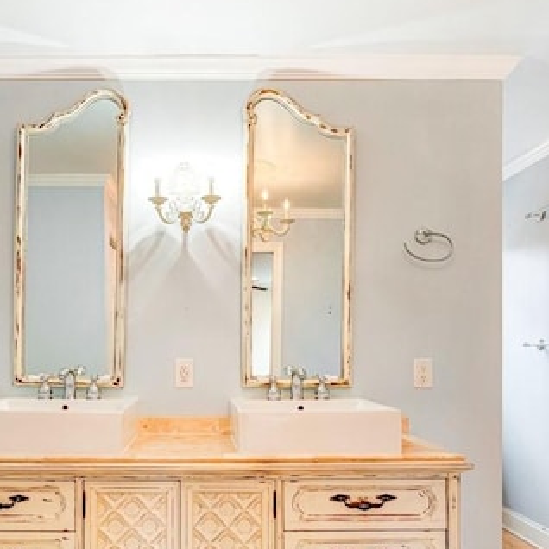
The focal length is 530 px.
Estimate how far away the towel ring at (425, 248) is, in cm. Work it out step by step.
Edge pixels: (402, 246), (454, 246)
True size ≈ 21.5 cm
Size in pixels = 454 - 402 = 52 px
Distance from the camera = focal length × true size / size in pixels = 530 × 21.5 / 52 = 219.1 cm
